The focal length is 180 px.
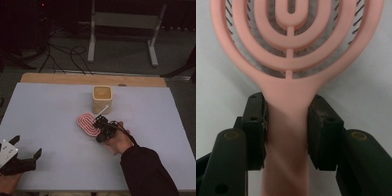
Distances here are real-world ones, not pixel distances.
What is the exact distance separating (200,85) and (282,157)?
69 millimetres

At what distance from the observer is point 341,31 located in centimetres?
6.9

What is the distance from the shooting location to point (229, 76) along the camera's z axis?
4.16 inches

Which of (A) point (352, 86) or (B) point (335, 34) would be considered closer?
(B) point (335, 34)

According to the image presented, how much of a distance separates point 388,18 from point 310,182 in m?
0.109

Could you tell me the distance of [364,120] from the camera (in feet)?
0.375

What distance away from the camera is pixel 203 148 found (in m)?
0.105

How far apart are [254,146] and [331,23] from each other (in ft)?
0.212

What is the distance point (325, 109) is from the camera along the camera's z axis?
76mm

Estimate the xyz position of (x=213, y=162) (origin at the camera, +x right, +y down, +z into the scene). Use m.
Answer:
(-0.024, 0.019, 0.050)

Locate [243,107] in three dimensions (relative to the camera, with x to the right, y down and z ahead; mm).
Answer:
(-32, 6, 107)

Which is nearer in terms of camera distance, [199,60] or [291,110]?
[291,110]

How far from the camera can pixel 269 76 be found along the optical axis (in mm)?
72

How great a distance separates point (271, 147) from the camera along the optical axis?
76mm

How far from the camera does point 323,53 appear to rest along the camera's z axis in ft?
0.230

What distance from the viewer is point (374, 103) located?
115mm

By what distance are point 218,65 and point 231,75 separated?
0.011m

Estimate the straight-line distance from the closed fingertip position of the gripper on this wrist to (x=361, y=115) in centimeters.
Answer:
4.9

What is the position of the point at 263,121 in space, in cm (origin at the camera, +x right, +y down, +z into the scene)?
(-1.2, 0.9, 6.7)

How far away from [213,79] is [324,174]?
9.0 centimetres

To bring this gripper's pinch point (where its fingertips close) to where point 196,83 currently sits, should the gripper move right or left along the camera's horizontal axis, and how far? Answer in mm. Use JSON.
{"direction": "left", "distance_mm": 53}

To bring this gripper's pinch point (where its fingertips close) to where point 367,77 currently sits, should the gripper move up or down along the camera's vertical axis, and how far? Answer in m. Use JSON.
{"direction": "up", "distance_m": 0.019}

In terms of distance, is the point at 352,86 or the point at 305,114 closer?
the point at 305,114

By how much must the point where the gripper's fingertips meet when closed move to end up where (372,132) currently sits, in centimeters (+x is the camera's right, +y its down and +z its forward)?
(5.5, 1.5, 0.3)

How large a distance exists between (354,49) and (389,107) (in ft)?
0.203
